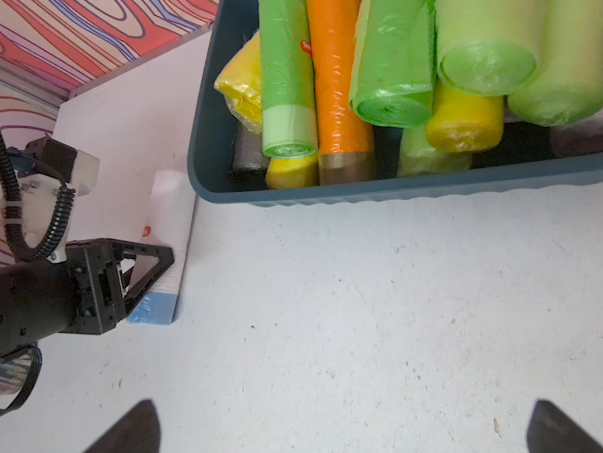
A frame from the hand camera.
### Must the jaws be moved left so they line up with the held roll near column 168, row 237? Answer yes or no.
yes

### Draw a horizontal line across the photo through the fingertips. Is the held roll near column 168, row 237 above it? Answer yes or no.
Yes.

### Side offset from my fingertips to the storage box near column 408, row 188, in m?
The left/right gap between the gripper fingers and the storage box near column 408, row 188 measures 0.038 metres right.

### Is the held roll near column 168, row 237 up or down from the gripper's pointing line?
To aim directly at the held roll near column 168, row 237, the end effector must shift, in its own frame, down.

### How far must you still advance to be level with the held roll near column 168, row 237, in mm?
The gripper's remaining advance to be level with the held roll near column 168, row 237 is 303 millimetres.

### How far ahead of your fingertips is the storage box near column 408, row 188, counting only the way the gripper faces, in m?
Measured along the approach axis, the fingertips are short of the storage box near column 408, row 188 by 0.152 metres.

